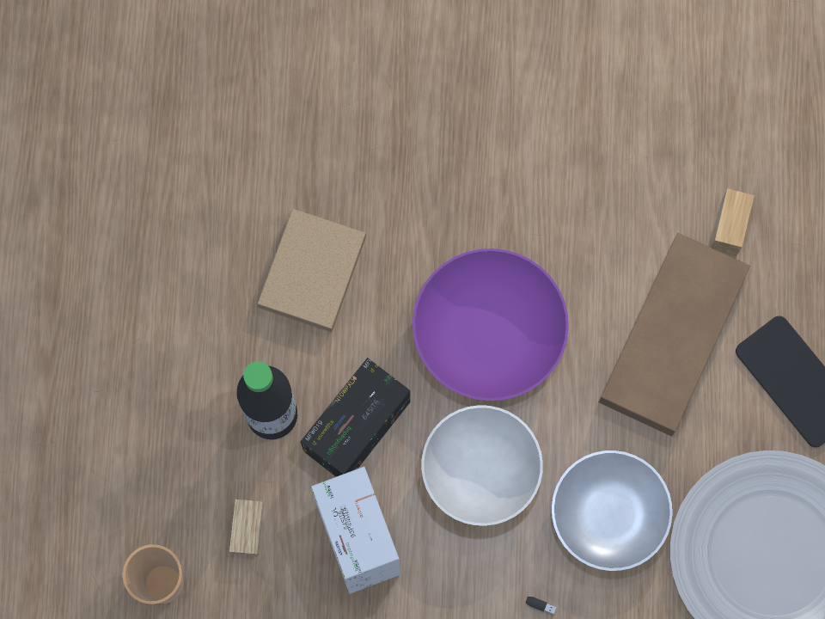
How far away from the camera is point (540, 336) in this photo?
7.831 feet

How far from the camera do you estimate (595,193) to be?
243.8 cm

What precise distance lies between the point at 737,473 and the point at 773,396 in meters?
0.102

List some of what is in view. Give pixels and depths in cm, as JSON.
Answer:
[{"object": "box", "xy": [675, 334], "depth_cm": 236.4}, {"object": "block", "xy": [732, 222], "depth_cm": 238.8}]

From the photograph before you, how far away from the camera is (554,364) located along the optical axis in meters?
2.345

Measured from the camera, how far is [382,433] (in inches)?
92.47

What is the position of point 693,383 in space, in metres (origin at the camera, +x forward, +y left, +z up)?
(2.350, -0.324, -0.086)

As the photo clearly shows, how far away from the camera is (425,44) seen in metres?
2.481

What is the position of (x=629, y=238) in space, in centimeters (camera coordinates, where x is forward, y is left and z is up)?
(242.6, -25.9, 8.5)

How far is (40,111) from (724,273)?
84.2 centimetres

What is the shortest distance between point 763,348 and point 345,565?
0.577 metres

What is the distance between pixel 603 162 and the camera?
2447mm

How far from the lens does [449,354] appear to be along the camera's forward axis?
2.385 m

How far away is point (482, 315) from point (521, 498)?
225mm

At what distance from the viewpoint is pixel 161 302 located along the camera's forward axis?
2.407 metres
